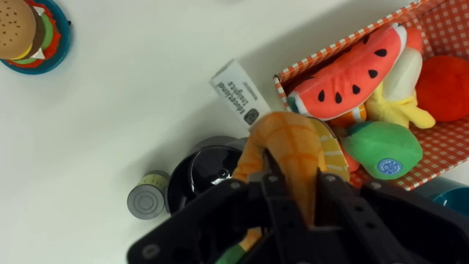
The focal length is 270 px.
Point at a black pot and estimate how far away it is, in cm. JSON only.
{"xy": [179, 179], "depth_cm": 29.4}
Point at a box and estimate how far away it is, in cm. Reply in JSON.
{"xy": [311, 60], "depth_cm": 26.9}
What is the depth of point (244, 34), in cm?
34.9
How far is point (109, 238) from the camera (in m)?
0.374
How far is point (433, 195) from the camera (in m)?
0.333
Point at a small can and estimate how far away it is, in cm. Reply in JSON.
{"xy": [146, 199], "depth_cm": 30.8}
